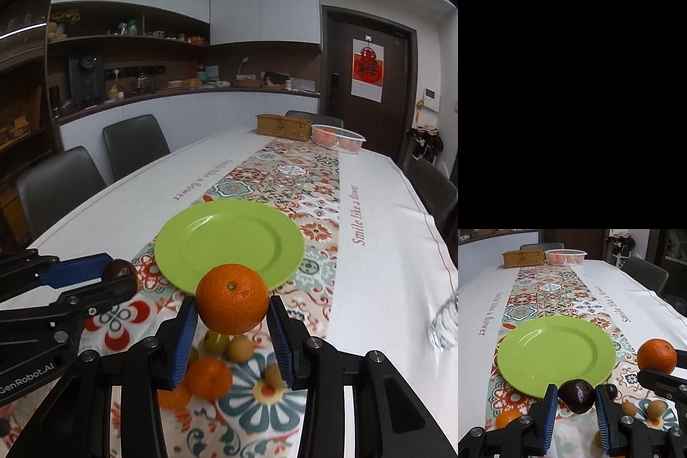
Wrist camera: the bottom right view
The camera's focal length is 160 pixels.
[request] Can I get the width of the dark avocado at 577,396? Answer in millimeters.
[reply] Around 25 millimeters, I'd say.
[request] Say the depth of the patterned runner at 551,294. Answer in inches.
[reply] Estimated at 21.4 inches.
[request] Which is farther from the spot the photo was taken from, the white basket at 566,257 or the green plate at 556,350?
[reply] The white basket, by depth.
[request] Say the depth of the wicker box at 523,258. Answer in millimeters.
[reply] The wicker box at 523,258 sits about 861 millimeters away.
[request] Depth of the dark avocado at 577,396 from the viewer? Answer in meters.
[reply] It's 0.115 meters away.
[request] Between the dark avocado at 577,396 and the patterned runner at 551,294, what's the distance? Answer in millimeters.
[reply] roughly 490 millimeters
